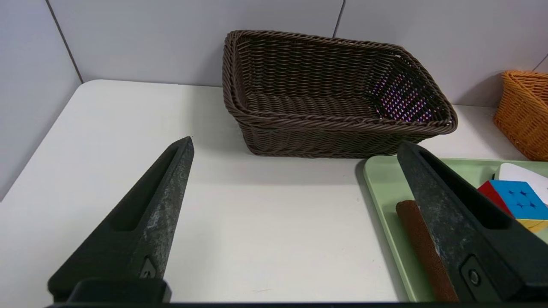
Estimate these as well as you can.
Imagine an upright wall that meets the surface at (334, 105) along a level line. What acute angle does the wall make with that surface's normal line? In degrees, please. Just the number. 2
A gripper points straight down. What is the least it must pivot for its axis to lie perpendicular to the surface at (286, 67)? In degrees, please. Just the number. 84
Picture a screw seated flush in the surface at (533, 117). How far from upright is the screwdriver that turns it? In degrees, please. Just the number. 66
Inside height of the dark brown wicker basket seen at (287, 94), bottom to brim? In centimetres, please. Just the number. 9.3
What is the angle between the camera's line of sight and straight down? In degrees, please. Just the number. 43
